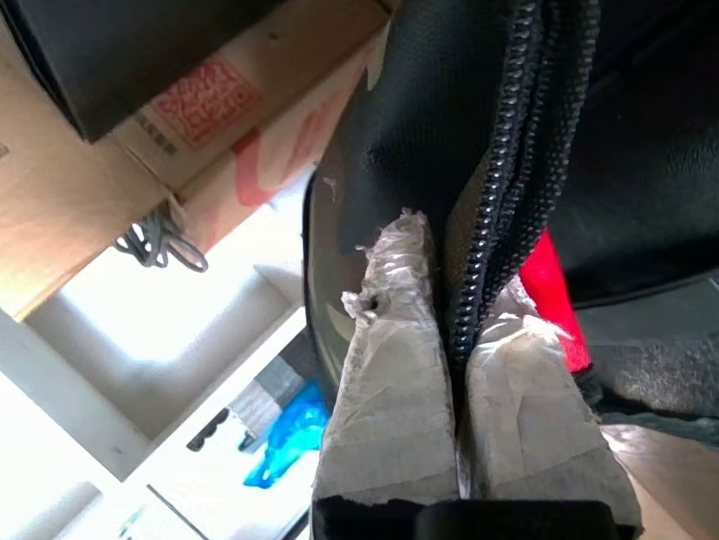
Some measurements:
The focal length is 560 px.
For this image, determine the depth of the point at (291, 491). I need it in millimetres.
2083 millimetres
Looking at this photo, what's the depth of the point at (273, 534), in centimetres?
209.5 centimetres
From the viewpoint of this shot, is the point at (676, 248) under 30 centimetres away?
yes
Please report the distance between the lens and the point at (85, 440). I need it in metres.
0.625 metres
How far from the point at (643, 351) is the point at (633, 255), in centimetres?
6.7 centimetres
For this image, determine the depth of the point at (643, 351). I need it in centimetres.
27.1 centimetres
